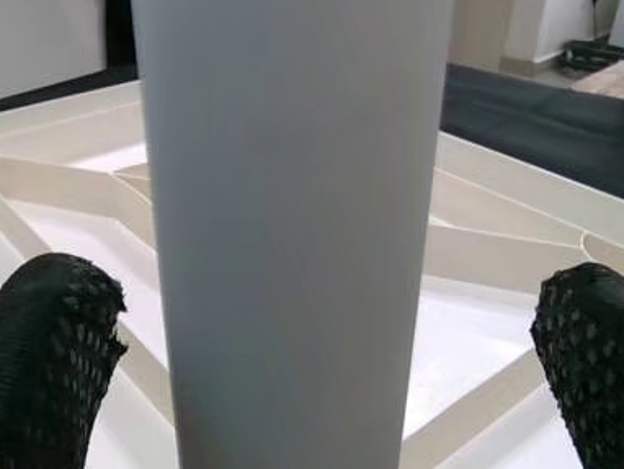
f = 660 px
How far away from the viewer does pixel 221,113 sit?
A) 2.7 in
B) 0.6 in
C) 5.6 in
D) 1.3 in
A) 2.7 in
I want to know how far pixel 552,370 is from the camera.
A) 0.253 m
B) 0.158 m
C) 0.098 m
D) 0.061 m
C) 0.098 m
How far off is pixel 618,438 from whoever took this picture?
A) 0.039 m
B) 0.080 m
B) 0.080 m
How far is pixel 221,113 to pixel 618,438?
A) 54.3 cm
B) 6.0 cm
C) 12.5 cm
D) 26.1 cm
B) 6.0 cm
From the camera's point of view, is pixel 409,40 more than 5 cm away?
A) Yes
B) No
A) Yes
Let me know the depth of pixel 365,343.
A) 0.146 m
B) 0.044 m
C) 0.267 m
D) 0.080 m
D) 0.080 m
